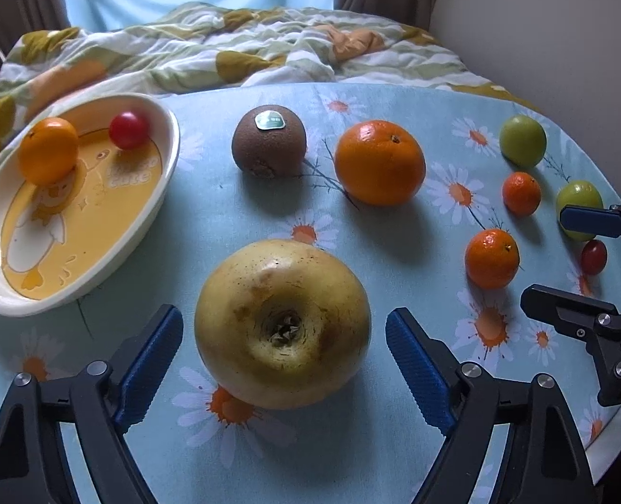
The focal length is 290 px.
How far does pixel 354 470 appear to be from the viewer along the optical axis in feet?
0.371

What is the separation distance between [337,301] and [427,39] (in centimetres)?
113.2

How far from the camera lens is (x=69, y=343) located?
124mm

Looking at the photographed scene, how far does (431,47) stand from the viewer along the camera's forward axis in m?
0.742

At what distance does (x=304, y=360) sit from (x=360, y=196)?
0.111 meters

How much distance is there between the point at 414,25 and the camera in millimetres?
1014

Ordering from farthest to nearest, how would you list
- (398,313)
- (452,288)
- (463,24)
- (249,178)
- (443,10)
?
1. (443,10)
2. (463,24)
3. (249,178)
4. (452,288)
5. (398,313)

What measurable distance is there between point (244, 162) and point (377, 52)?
779mm

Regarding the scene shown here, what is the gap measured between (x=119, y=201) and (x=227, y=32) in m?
0.919

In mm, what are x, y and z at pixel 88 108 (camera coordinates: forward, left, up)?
(181, 197, 126)

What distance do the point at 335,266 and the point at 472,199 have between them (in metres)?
0.160

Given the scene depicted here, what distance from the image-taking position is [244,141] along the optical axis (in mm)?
168

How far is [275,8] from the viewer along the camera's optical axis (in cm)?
82.5

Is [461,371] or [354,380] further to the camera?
[354,380]

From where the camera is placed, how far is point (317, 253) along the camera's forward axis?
0.106 metres

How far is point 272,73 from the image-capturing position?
45.1 centimetres

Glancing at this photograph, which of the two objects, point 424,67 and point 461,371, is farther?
point 424,67

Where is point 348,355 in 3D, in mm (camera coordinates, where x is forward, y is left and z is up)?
(95, -13, -35)

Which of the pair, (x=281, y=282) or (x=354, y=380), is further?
(x=354, y=380)

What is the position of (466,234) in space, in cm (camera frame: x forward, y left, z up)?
(18.5, -11.0, 1.1)

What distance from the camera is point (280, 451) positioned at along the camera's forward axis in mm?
116

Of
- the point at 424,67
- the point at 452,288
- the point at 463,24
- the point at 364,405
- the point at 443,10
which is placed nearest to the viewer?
the point at 364,405

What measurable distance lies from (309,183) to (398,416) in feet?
0.505
